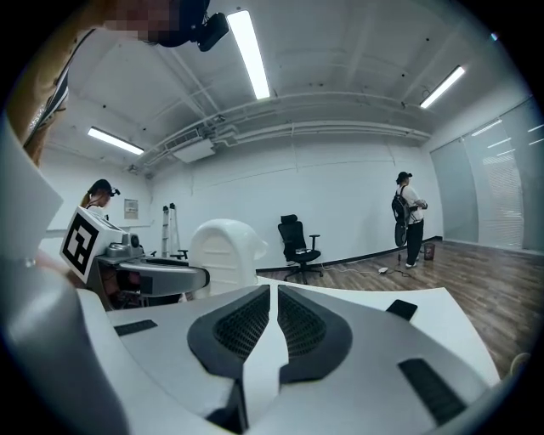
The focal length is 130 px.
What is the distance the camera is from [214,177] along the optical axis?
9.162ft

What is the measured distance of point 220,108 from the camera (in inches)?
80.81

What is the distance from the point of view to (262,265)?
8.672ft

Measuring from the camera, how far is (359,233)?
2.401 m

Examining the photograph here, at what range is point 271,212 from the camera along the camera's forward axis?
2620 mm

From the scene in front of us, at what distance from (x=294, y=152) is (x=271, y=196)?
1.106 metres

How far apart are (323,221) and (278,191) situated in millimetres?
1108

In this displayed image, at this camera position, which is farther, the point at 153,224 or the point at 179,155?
the point at 153,224

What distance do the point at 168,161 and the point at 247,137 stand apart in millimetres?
2780

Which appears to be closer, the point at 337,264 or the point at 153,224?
the point at 337,264

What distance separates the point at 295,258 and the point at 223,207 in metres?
1.885

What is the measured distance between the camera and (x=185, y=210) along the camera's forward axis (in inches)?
113.91

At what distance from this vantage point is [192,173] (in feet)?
9.461

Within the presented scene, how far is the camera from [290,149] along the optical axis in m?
2.572

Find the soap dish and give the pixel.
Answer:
(223, 247)

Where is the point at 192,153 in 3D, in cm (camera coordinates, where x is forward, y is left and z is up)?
(238.4, 178.1, 151.1)

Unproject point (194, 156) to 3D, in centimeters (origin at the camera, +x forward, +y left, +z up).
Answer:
(252.5, 182.2, 150.1)
